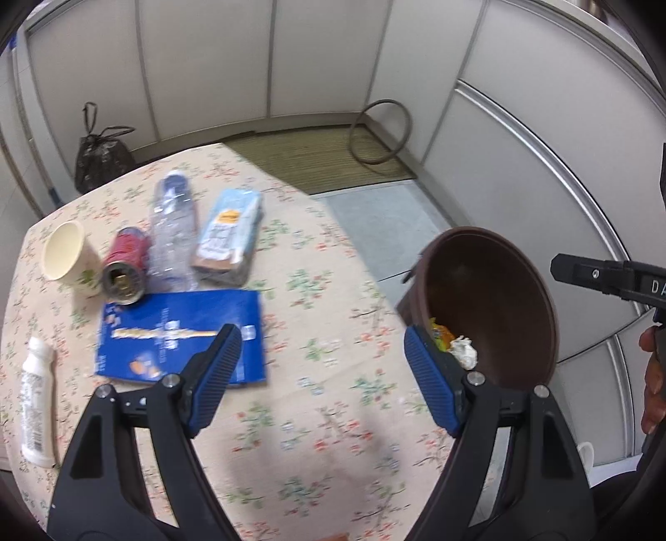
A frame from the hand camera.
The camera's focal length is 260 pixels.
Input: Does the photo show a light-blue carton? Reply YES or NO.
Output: YES
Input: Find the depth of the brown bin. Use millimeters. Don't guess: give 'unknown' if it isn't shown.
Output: 293
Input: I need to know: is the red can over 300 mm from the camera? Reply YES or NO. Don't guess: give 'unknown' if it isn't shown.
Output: NO
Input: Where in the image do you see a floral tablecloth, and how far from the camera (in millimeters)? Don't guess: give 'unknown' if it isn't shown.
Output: 317,299, 266 mm
